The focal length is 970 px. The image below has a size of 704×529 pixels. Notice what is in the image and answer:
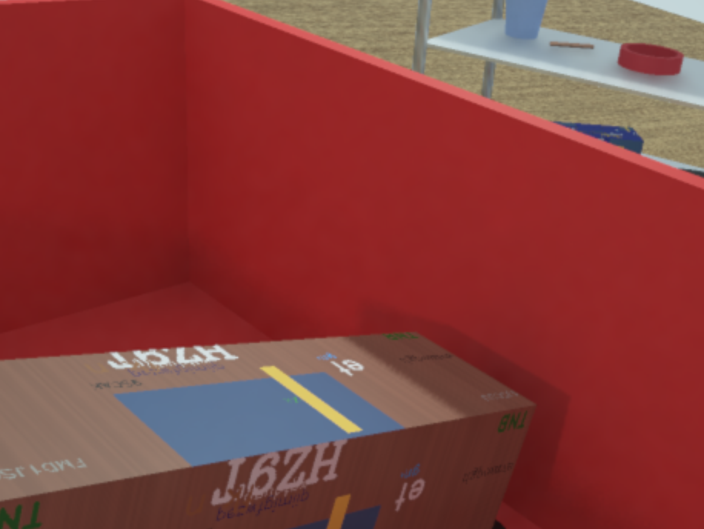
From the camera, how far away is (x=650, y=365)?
34.0 centimetres

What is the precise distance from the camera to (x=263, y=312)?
0.534 m

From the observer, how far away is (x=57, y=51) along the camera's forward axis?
48.5cm

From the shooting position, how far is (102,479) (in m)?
0.228

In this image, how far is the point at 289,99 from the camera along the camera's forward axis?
0.470 metres

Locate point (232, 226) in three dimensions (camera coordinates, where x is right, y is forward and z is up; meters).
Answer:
(-0.065, 0.537, 0.020)

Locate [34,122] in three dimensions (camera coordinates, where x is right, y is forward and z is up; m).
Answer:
(-0.155, 0.491, 0.069)

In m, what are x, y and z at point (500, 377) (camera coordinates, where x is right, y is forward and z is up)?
(0.063, 0.402, -0.048)

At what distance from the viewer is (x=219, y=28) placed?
0.501 metres

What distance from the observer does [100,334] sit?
1.728 feet

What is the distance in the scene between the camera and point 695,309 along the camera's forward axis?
32.1 centimetres

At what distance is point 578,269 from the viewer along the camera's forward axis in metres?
0.357
